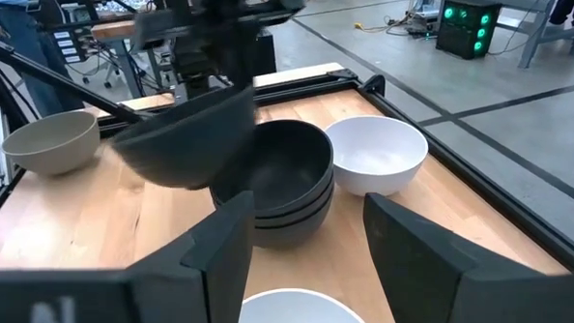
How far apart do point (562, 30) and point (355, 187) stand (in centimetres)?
392.0

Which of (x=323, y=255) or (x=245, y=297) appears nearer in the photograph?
(x=245, y=297)

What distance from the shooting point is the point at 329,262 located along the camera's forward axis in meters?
0.377

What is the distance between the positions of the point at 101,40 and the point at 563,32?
4.008m

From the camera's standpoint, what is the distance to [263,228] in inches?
12.66

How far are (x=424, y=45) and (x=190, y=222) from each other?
13.074 ft

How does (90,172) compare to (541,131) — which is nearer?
(90,172)

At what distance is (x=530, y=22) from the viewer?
2971 mm

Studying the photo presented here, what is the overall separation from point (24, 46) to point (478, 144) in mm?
2783

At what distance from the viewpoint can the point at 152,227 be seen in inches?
17.52

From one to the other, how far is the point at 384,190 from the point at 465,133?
2.133m

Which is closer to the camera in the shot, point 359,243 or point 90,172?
point 359,243

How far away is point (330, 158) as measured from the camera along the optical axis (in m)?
0.354

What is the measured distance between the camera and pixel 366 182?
0.403 m

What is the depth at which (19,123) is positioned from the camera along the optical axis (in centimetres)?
59.7

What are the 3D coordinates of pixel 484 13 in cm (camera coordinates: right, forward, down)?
(195.4, 303.3, -146.6)

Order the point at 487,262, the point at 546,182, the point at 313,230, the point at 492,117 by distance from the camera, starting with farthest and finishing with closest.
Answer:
1. the point at 492,117
2. the point at 546,182
3. the point at 313,230
4. the point at 487,262

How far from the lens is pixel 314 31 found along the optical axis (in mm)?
4554

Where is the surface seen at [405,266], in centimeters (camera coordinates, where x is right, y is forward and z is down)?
(3.0, 7.9, 2.6)

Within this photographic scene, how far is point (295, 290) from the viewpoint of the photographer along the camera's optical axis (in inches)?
10.71

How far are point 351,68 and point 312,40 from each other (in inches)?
46.08

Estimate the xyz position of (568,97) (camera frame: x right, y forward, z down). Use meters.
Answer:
(2.275, 2.500, -0.519)

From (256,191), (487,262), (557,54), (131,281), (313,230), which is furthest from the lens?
(557,54)
